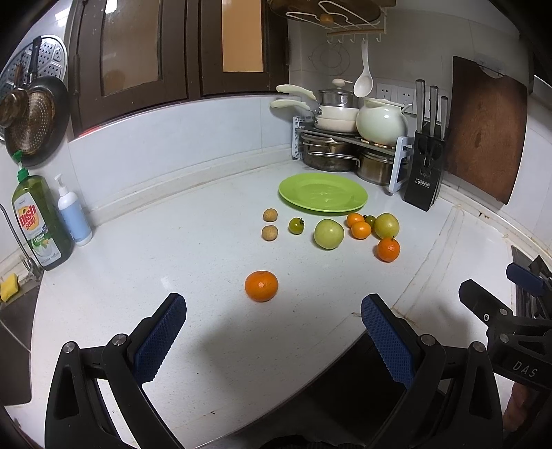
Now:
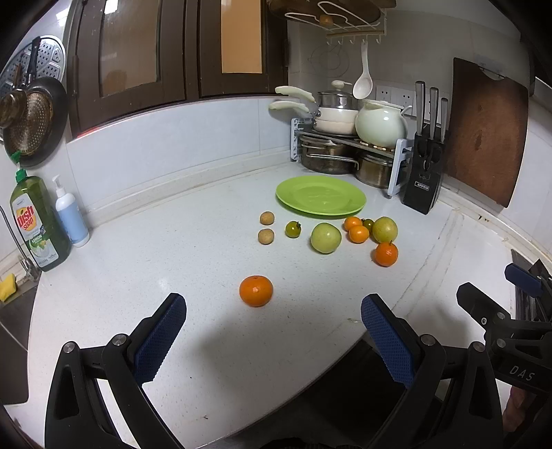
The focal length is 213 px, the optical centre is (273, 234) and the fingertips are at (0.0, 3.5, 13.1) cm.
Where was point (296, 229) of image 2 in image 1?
[299, 226]
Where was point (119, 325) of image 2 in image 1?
[125, 322]
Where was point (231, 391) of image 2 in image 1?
[240, 387]
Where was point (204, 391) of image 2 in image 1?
[212, 387]
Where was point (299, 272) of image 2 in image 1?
[304, 267]
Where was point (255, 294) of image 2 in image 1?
[260, 289]
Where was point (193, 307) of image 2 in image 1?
[199, 303]
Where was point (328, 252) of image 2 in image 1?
[332, 248]
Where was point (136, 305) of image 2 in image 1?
[141, 303]
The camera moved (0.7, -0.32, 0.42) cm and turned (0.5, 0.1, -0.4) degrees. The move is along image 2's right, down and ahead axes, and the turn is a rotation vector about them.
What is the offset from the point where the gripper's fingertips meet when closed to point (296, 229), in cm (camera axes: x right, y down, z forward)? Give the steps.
Match in image 1: (299, 226)
Lens distortion: small
Corrected for the turn = (299, 226) rotated by (-0.5, -0.1, 0.4) degrees = (299, 228)
Disparity in x = 299 - 296 = 3 px, too small to triangulate
Depth ≈ 37.5 cm
Right of the camera = (x - centre x) × depth / focal length = (296 - 273) × 37.5 / 213 = 4.0 cm
Down from the camera = (y - centre y) × depth / focal length = (229 - 234) × 37.5 / 213 = -0.9 cm
From the fingertips = (right, down, depth) - fingertips = (4.0, -0.9, 37.5) - (0.0, 3.5, 13.1) = (4.0, -4.4, 24.4) cm
Between the fingers? no
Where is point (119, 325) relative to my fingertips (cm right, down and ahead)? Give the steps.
Match in image 1: (125, 322)
Lens distortion: too large to triangulate
Depth ≈ 22.3 cm
Right of the camera ≈ -22.0 cm
Down from the camera ≈ 12.8 cm
From the fingertips = (right, down, depth) - fingertips = (-22.0, 12.8, 22.3) - (0.0, 3.5, 13.1) = (-22.0, 9.3, 9.2) cm
Between the fingers? no
